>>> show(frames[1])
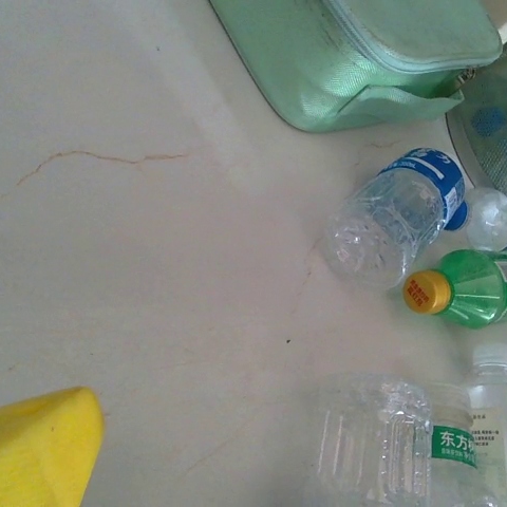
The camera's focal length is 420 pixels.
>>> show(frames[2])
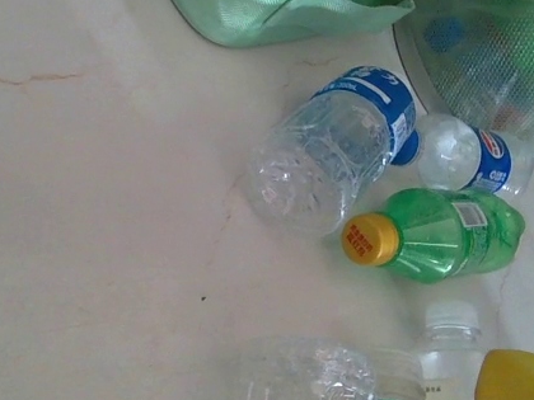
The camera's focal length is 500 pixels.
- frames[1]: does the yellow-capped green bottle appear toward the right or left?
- Right
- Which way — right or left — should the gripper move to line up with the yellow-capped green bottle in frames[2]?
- Right
